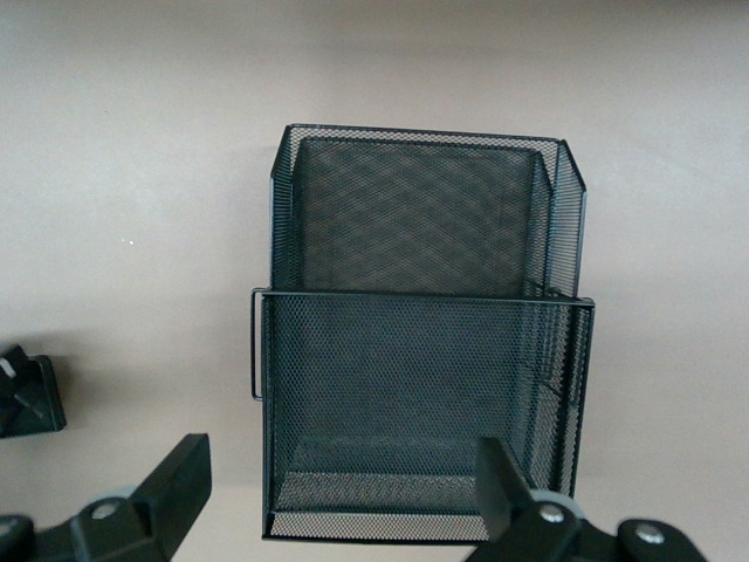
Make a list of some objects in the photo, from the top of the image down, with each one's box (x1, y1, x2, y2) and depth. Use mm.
black mesh metal basket: [255, 125, 593, 543], 477 mm
black plastic part: [0, 345, 67, 438], 464 mm

